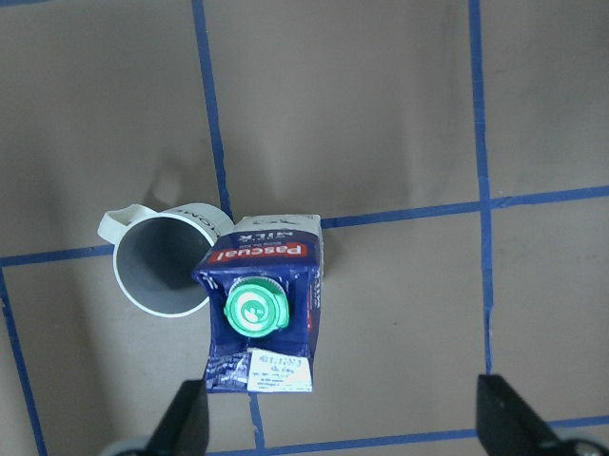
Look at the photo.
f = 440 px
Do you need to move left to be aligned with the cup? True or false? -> True
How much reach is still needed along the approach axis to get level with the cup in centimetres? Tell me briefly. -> The cup lies ahead of the gripper tips, along the gripper axis, by 25.6 centimeters.
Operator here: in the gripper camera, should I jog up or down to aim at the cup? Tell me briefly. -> The gripper, to aim squarely at the cup, must move in the image up.
